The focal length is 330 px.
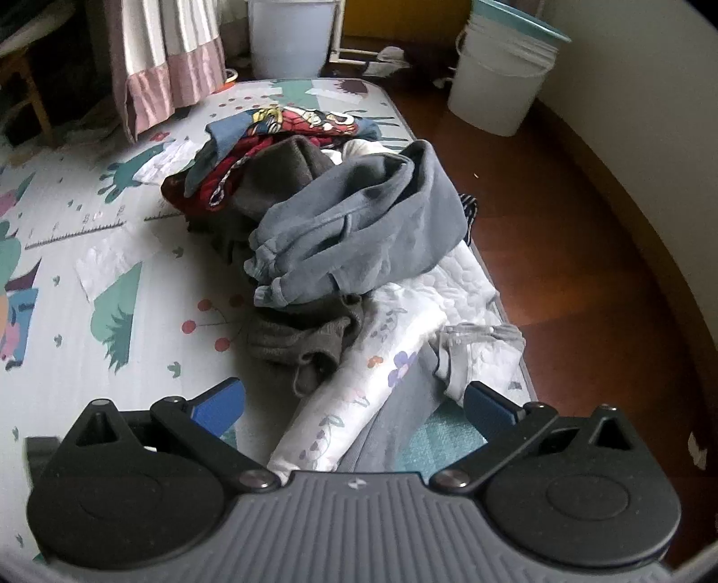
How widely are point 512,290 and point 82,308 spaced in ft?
2.648

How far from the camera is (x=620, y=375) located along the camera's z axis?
0.528m

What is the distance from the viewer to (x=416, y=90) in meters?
1.039

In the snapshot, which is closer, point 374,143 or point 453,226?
point 453,226

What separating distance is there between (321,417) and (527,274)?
1.748 ft

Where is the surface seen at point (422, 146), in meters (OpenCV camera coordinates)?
(0.088, -0.198, 0.379)

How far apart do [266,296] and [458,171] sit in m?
0.649

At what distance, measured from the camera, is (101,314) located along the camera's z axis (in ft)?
1.498

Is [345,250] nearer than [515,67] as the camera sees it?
Yes

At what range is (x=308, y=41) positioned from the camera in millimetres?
857

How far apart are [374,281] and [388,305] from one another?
0.034 meters

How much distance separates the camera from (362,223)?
36.6 centimetres

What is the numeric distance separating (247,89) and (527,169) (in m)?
0.940

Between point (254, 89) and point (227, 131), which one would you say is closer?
point (227, 131)

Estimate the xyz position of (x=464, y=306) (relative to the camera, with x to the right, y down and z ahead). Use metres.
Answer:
(0.170, 0.002, 0.490)

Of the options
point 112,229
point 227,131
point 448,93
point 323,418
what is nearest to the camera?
point 323,418

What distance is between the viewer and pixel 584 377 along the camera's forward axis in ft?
1.689

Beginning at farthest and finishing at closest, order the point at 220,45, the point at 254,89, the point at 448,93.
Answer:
1. the point at 448,93
2. the point at 254,89
3. the point at 220,45

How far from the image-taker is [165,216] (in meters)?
0.580

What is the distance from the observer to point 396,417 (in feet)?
1.286

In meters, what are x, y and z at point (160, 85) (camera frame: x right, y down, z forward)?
(-0.458, -0.523, 0.569)

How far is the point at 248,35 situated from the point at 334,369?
4.154 feet

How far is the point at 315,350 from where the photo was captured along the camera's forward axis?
1.163 feet
